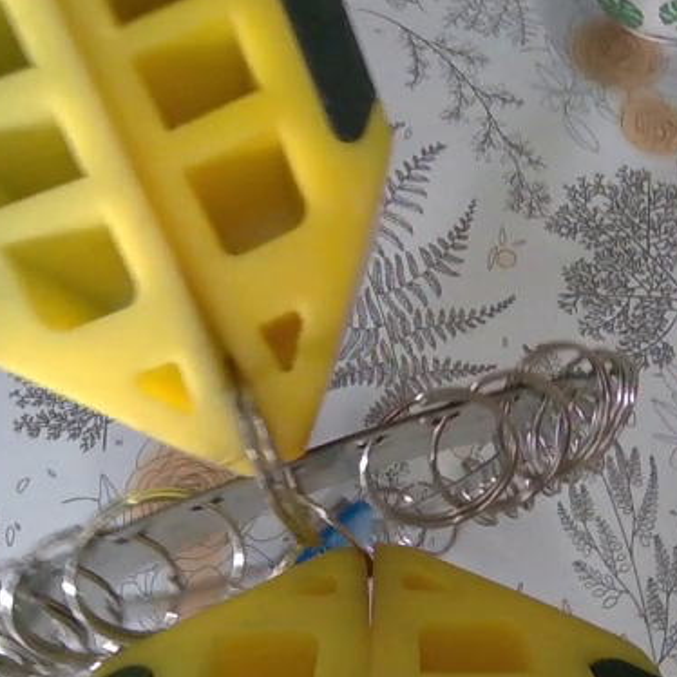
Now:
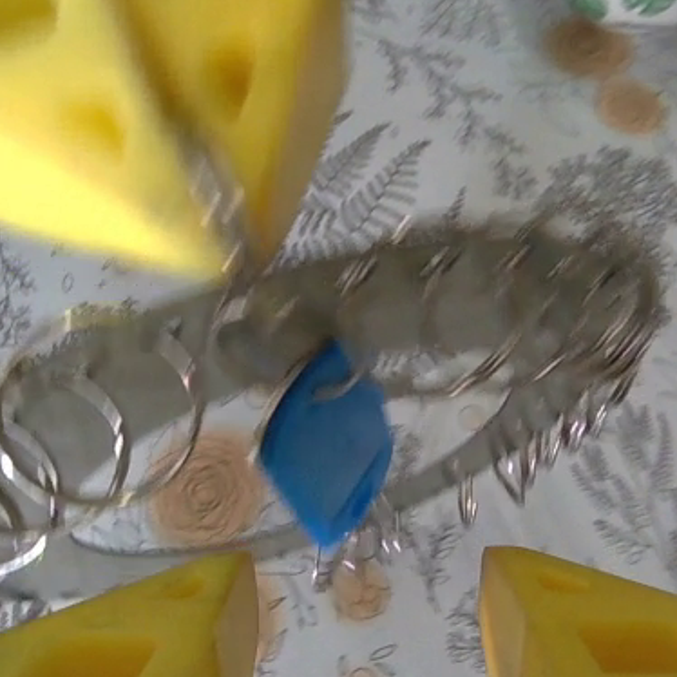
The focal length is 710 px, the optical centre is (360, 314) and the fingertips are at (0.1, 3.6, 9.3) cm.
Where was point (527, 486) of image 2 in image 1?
[503, 516]
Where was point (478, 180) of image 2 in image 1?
[491, 192]
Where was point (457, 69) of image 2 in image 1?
[479, 68]
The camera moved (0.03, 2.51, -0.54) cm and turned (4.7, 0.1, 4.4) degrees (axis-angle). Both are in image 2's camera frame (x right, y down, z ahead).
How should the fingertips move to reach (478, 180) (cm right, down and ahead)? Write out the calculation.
Match in image 1: (491, 192)
Lens distortion: small
Without the rotation = (491, 192) rotated by (-4.7, -0.1, -4.4) degrees = (481, 242)
Shift in y = 242 − 180 = 62 px
Pixels from centre = 242 − 314 = -72 px
Depth = (focal length × move down − pixels from centre × move ahead) ÷ shift = (710 × 2.51 − (-72) × (-0.54)) ÷ 62 = (1782.1 − 38.88) ÷ 62 = 1743.22 ÷ 62 = 28.1 cm
Right of the camera = (x − centre x) × depth ÷ focal length = (478 − 360) × 28.1 ÷ 710 = 4.7 cm
Down from the camera = (y − centre y) × depth ÷ focal length = (180 − 314) × 28.1 ÷ 710 = -5.3 cm
From the fingertips = (right, down, depth) − fingertips = (4.7, -5.3, 28.1) − (0.1, 3.6, 9.3) = (4.6, -8.9, 18.8) cm
Between the fingers? no
